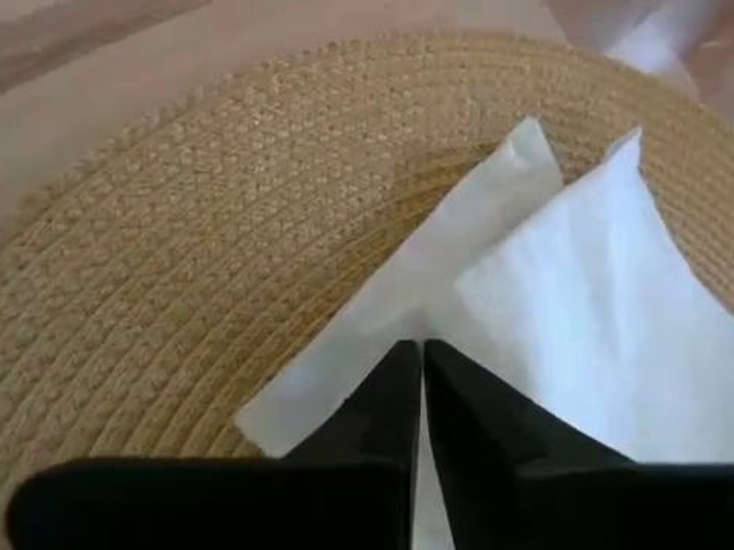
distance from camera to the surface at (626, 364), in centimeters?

15.1

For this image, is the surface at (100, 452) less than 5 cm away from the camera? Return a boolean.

false

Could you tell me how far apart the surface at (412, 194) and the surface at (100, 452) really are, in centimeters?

9.6

